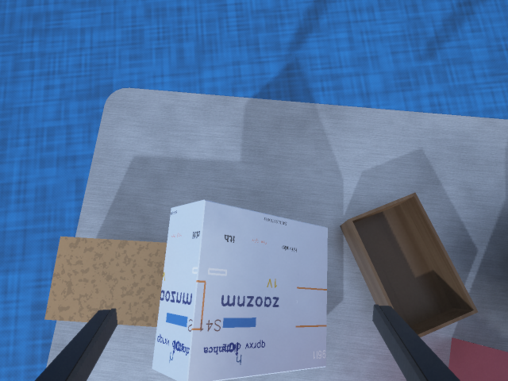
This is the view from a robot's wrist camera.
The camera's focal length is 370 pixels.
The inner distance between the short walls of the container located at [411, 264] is 3.1 inches.
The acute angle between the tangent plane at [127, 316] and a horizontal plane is 0 deg.
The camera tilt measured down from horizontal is 75 deg.
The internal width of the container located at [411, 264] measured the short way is 1.8 inches.
